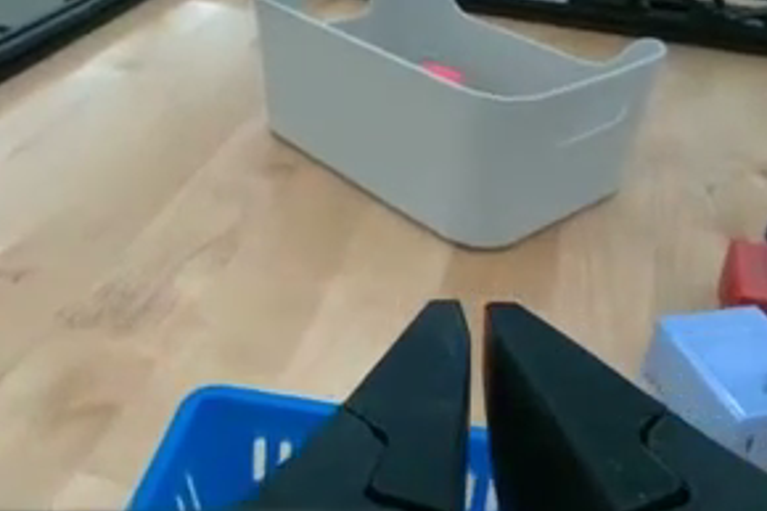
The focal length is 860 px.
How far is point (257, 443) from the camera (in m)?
0.239
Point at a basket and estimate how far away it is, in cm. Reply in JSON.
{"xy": [487, 154], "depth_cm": 38.3}
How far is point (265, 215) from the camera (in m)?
0.429
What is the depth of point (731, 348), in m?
0.319
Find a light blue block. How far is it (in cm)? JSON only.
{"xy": [736, 379], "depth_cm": 30.5}
